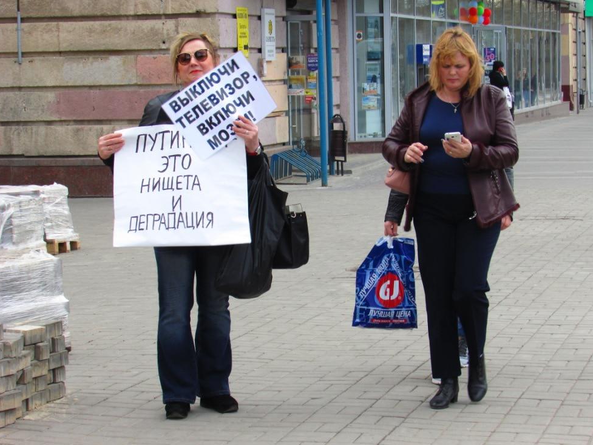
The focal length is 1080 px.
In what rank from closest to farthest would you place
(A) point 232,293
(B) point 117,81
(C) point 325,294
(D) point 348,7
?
(A) point 232,293 < (C) point 325,294 < (B) point 117,81 < (D) point 348,7

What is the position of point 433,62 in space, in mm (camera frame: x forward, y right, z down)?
(5184, 656, -764)

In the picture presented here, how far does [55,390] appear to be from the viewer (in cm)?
551

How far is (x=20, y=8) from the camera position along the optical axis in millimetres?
15769

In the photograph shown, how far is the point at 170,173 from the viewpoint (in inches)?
204

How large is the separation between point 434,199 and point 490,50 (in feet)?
85.8

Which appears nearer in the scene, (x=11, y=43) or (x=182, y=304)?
(x=182, y=304)

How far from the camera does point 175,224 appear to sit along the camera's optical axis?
510 cm

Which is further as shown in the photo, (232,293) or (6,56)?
(6,56)

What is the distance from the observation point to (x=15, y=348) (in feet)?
16.9

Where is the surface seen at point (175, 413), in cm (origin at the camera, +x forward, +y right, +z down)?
(516, -57, 91)

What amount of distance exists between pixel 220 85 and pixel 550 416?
2177mm

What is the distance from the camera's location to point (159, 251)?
5.14 m

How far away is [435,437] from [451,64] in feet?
5.69

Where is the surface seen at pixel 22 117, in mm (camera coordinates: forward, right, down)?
(15979, -4046, -1549)

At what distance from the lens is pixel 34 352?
5347 mm

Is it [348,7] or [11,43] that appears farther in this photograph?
[348,7]

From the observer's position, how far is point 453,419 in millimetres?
5050

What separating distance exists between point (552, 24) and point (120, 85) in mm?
28456

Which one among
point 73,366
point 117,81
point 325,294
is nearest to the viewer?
point 73,366

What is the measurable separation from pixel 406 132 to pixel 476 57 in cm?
50

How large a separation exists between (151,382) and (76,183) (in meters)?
10.4

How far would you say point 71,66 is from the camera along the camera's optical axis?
1571cm
